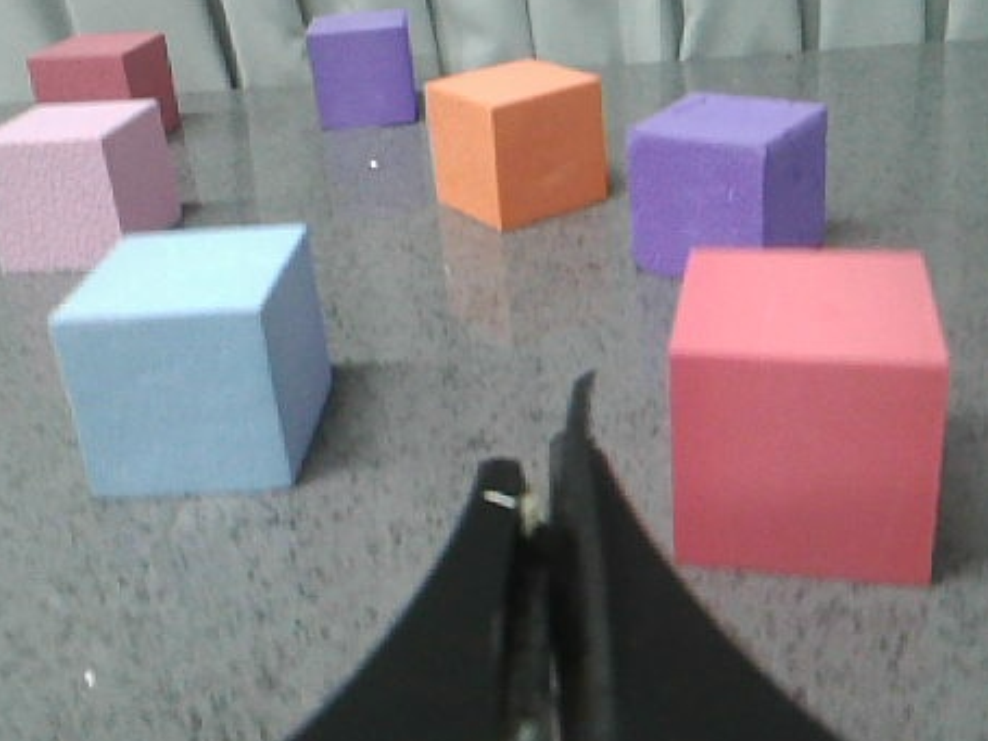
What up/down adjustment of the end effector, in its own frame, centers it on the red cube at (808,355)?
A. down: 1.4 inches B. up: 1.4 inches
A. down: 1.4 inches

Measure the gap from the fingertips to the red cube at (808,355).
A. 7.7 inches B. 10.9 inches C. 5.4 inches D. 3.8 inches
C. 5.4 inches

